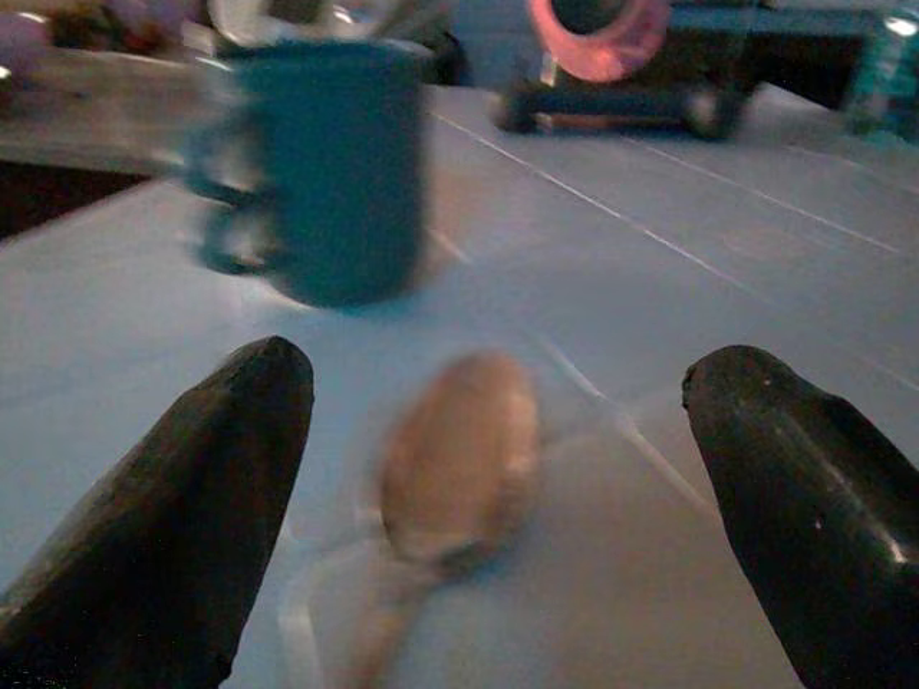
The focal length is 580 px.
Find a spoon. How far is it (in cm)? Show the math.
Pixel: (457, 484)
Edges: (383, 514), (512, 533)
Apparent size = √((512 - 383)² + (533 - 514)²) = 130 px
Real size ≈ 3.2 cm
Distance = focal length × real size / apparent size = 580 × 3.2 / 130 = 14.3 cm
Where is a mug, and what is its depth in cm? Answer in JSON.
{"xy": [346, 243], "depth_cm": 21.6}
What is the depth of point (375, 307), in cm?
24.5
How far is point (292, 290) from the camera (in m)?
0.22
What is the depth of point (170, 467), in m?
0.06
